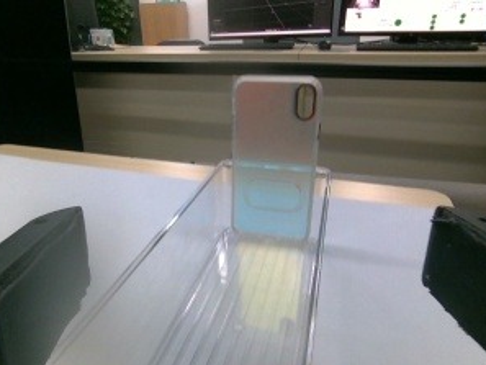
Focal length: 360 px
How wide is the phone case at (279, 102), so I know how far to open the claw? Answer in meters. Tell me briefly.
The phone case at (279, 102) measures 0.073 meters across.
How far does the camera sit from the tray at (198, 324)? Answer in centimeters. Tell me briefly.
In this image, the depth of the tray at (198, 324) is roughly 24.8 centimeters.
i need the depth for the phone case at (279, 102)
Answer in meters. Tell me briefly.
The phone case at (279, 102) lies at roughly 0.292 meters from the camera.
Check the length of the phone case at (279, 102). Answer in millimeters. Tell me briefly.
The maximum extent of the phone case at (279, 102) is roughly 144 millimeters.
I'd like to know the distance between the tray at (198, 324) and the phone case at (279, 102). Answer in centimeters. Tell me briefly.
The 3D distance between the tray at (198, 324) and the phone case at (279, 102) comes to 18.4 centimeters.
